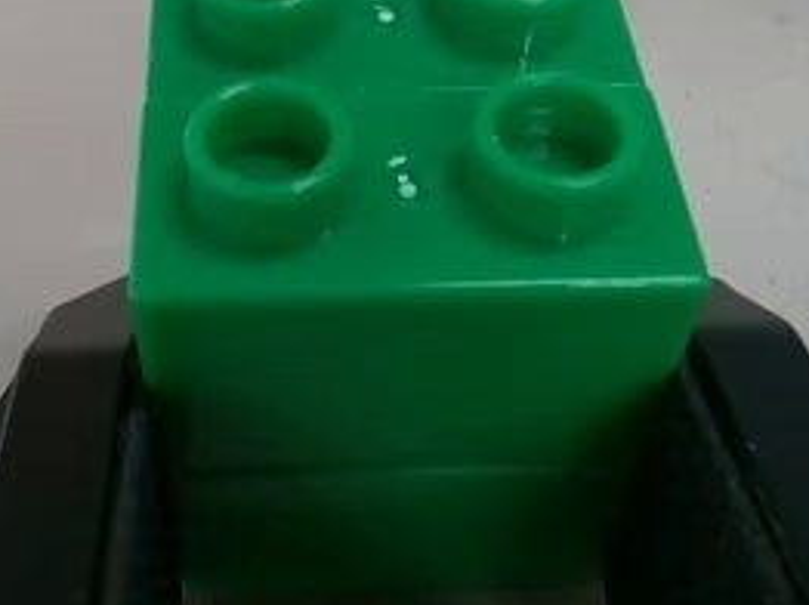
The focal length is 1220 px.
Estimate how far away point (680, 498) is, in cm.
7.6
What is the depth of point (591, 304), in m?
0.07
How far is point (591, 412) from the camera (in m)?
0.08
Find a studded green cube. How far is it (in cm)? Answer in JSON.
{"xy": [421, 267], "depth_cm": 7.0}
